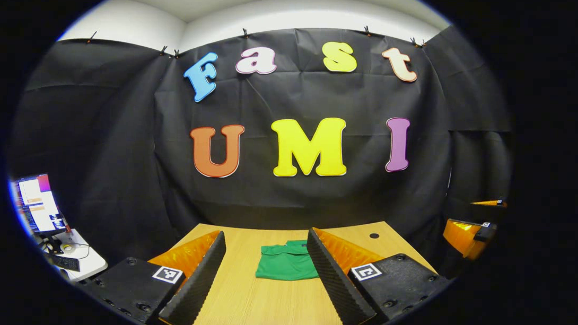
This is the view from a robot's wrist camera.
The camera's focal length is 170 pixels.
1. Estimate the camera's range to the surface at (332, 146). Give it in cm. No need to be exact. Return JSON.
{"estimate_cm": 76}
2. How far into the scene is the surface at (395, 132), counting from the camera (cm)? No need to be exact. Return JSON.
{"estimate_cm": 71}
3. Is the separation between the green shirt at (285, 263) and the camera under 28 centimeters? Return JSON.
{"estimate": false}
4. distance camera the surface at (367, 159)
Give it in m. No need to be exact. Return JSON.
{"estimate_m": 0.75}
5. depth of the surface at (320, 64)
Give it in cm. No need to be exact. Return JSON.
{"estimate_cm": 73}
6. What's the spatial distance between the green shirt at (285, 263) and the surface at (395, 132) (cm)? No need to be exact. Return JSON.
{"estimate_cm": 82}
